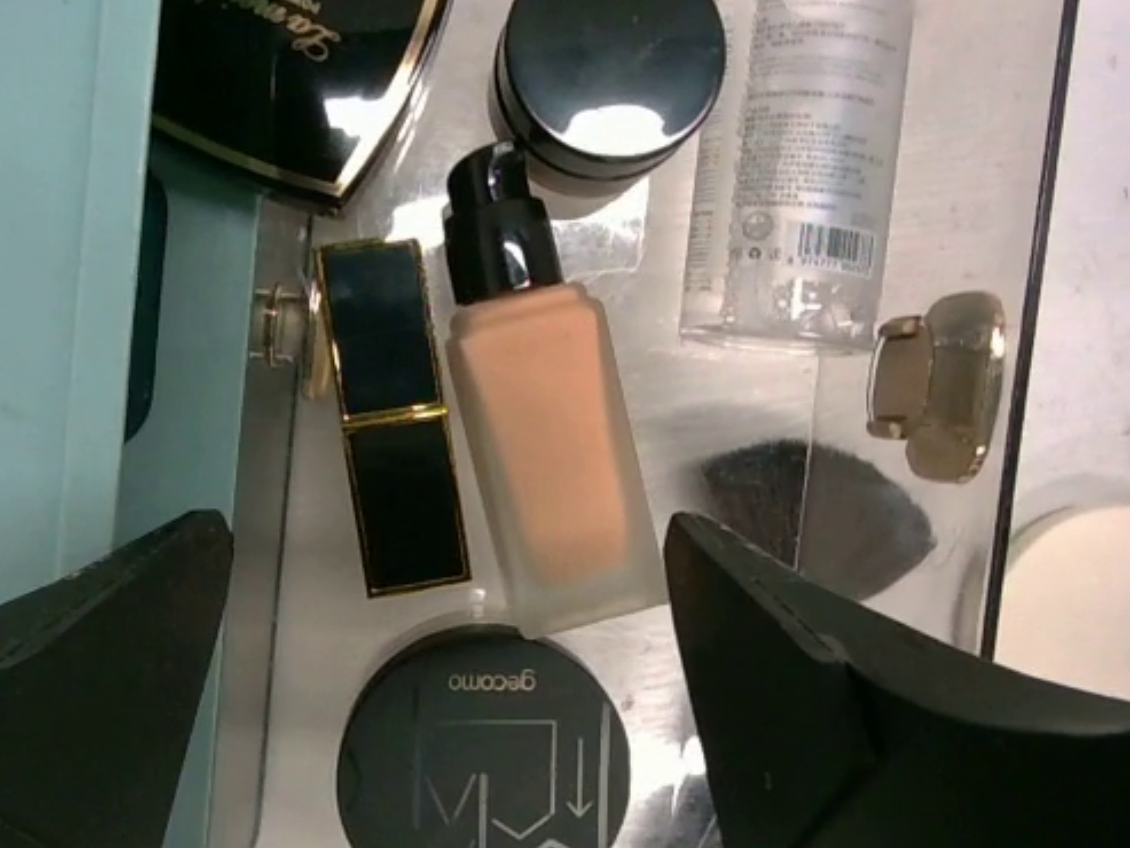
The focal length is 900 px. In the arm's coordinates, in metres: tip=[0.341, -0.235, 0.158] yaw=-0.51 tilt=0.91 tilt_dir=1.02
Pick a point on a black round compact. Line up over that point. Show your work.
Black round compact: at (484, 771)
Spot straight below the gripper: (457, 514)
Offset right in the picture ≈ 0.005 m
Offset up in the picture ≈ -0.052 m
Picture right, in the arm's axes = (cos(yaw), sin(yaw)) = (cos(-0.51), sin(-0.51)) = (0.873, -0.488)
Picture up, in the arm's axes = (-sin(yaw), cos(yaw)) = (0.488, 0.873)
Move = offset right · picture right + offset up · picture up = 0.005 · (0.873, -0.488) + (-0.052) · (0.488, 0.873) = (-0.021, -0.048) m
Goal = tip + move = (0.341, -0.235) + (-0.021, -0.048) = (0.320, -0.283) m
Distance to move = √((-0.021)² + (-0.048)²) = 0.052 m
Already lined up (within 0.02 m)? 0.052 ≥ 0.02, so no
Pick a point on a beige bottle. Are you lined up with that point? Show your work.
Beige bottle: at (535, 445)
Spot straight below the gripper: (457, 514)
Offset right in the picture ≈ 0.016 m
Offset up in the picture ≈ 0.015 m
Picture right, in the arm's axes = (cos(yaw), sin(yaw)) = (cos(-0.51), sin(-0.51)) = (0.873, -0.488)
Picture up, in the arm's axes = (-sin(yaw), cos(yaw)) = (0.488, 0.873)
Move = offset right · picture right + offset up · picture up = 0.016 · (0.873, -0.488) + 0.015 · (0.488, 0.873) = (0.021, 0.005) m
Goal = tip + move = (0.341, -0.235) + (0.021, 0.005) = (0.362, -0.230) m
Distance to move = √(0.021² + 0.005²) = 0.022 m
Lined up (within 0.02 m)? 0.022 ≥ 0.02, so no
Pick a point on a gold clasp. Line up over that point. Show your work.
Gold clasp: at (936, 381)
Spot straight below the gripper: (457, 514)
Offset right in the picture ≈ 0.093 m
Offset up in the picture ≈ 0.027 m
Picture right, in the arm's axes = (cos(yaw), sin(yaw)) = (cos(-0.51), sin(-0.51)) = (0.873, -0.488)
Picture up, in the arm's axes = (-sin(yaw), cos(yaw)) = (0.488, 0.873)
Move = offset right · picture right + offset up · picture up = 0.093 · (0.873, -0.488) + 0.027 · (0.488, 0.873) = (0.094, -0.022) m
Goal = tip + move = (0.341, -0.235) + (0.094, -0.022) = (0.435, -0.257) m
Distance to move = √(0.094² + (-0.022)²) = 0.097 m
Already lined up (within 0.02 m)? 0.097 ≥ 0.02, so no
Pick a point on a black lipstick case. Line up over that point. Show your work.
Black lipstick case: at (388, 411)
Spot straight below the gripper: (457, 514)
Offset right in the picture ≈ -0.014 m
Offset up in the picture ≈ 0.022 m
Picture right, in the arm's axes = (cos(yaw), sin(yaw)) = (cos(-0.51), sin(-0.51)) = (0.873, -0.488)
Picture up, in the arm's axes = (-sin(yaw), cos(yaw)) = (0.488, 0.873)
Move = offset right · picture right + offset up · picture up = -0.014 · (0.873, -0.488) + 0.022 · (0.488, 0.873) = (-0.001, 0.026) m
Goal = tip + move = (0.341, -0.235) + (-0.001, 0.026) = (0.340, -0.209) m
Distance to move = √((-0.001)² + 0.026²) = 0.026 m
Already lined up (within 0.02 m)? 0.026 ≥ 0.02, so no
